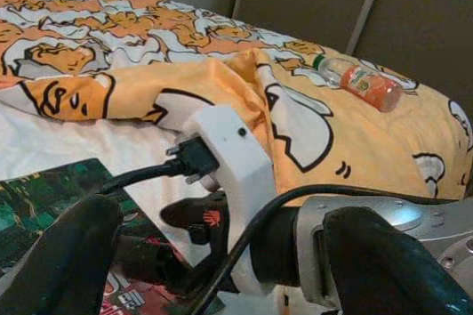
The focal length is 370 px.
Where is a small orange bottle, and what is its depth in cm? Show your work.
Position in the image: (380, 92)
Edges: (350, 92), (365, 66)
Apparent size = √((365 − 350)² + (92 − 66)²) = 30 px
Physical size ≈ 5.5 cm
Distance from the camera = focal length × physical size ÷ apparent size = 370 × 5.5 ÷ 30 = 67.8 cm
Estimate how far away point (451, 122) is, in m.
0.710
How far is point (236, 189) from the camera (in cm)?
19.7
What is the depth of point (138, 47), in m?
0.702
